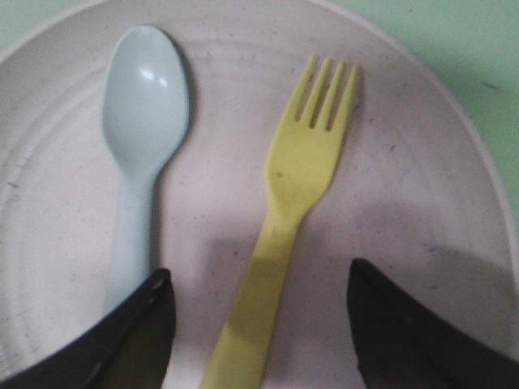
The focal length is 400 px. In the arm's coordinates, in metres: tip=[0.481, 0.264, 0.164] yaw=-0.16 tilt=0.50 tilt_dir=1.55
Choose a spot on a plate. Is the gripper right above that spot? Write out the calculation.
Plate: pixel (415, 204)
Going straight down, the gripper lands at: (271, 285)
Error right in the picture ~ 0.053 m
Error up in the picture ~ 0.028 m
Picture right, in the arm's axes = (cos(yaw), sin(yaw)) = (cos(-0.16), sin(-0.16)) = (0.987, -0.159)
Picture up, in the arm's axes = (-sin(yaw), cos(yaw)) = (0.159, 0.987)
Move = error right * picture right + error up * picture up = 0.053 * (0.987, -0.159) + 0.028 * (0.159, 0.987) = (0.057, 0.019) m
Target = tip + move = (0.481, 0.264) + (0.057, 0.019) = (0.538, 0.283) m
Distance to move = sqrt(0.057**2 + 0.019**2) = 0.060 m
Lined up (within 0.02 m)? 0.060 >= 0.02, so no
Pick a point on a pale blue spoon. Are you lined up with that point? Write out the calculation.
Pale blue spoon: pixel (144, 117)
Going straight down, the gripper lands at: (271, 285)
Error right in the picture ~ -0.045 m
Error up in the picture ~ 0.062 m
Picture right, in the arm's axes = (cos(yaw), sin(yaw)) = (cos(-0.16), sin(-0.16)) = (0.987, -0.159)
Picture up, in the arm's axes = (-sin(yaw), cos(yaw)) = (0.159, 0.987)
Move = error right * picture right + error up * picture up = -0.045 * (0.987, -0.159) + 0.062 * (0.159, 0.987) = (-0.035, 0.068) m
Target = tip + move = (0.481, 0.264) + (-0.035, 0.068) = (0.446, 0.332) m
Distance to move = sqrt((-0.035)**2 + 0.068**2) = 0.076 m
Lined up (within 0.02 m)? 0.076 >= 0.02, so no
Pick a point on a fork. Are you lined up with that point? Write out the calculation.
Fork: pixel (306, 142)
Going straight down, the gripper lands at: (271, 285)
Error right in the picture ~ 0.013 m
Error up in the picture ~ 0.051 m
Picture right, in the arm's axes = (cos(yaw), sin(yaw)) = (cos(-0.16), sin(-0.16)) = (0.987, -0.159)
Picture up, in the arm's axes = (-sin(yaw), cos(yaw)) = (0.159, 0.987)
Move = error right * picture right + error up * picture up = 0.013 * (0.987, -0.159) + 0.051 * (0.159, 0.987) = (0.021, 0.048) m
Target = tip + move = (0.481, 0.264) + (0.021, 0.048) = (0.502, 0.312) m
Distance to move = sqrt(0.021**2 + 0.048**2) = 0.052 m
Lined up (within 0.02 m)? 0.052 >= 0.02, so no
